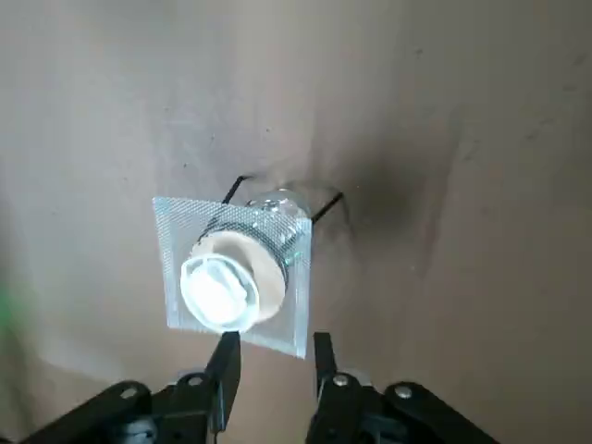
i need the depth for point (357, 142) 13.6 in
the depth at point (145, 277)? 19.4 in
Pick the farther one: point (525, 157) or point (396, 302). point (396, 302)
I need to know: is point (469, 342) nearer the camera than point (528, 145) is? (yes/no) no
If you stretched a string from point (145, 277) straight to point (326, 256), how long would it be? 10.3 in
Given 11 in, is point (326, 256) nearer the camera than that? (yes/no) no
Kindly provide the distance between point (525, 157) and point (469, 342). 8.3 in
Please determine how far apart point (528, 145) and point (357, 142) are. 5.8 in
